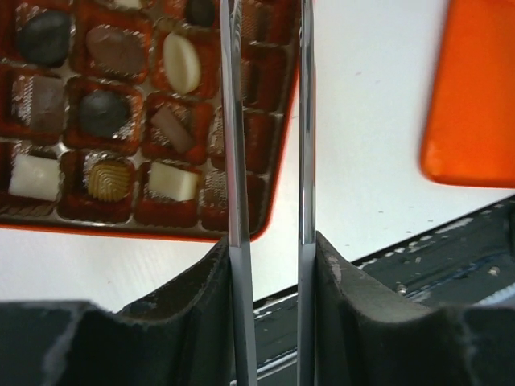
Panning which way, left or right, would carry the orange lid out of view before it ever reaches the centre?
Left.
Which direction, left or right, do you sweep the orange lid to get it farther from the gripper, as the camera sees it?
Right.
